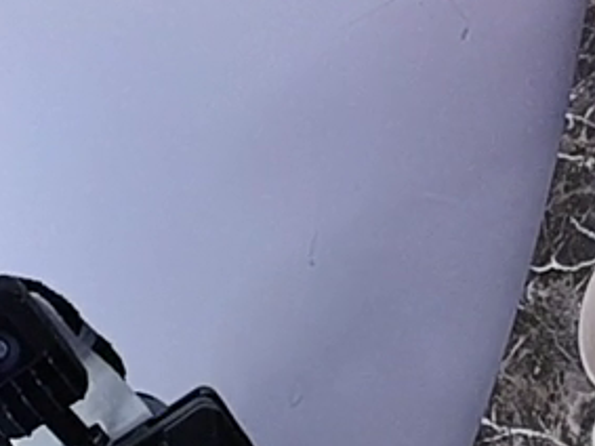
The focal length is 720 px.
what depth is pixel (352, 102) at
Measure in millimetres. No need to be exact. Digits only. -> 716
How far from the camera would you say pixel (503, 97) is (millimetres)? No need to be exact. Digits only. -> 755
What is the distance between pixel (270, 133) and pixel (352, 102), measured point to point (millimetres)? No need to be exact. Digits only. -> 90
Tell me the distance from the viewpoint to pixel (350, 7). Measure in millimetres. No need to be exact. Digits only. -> 714
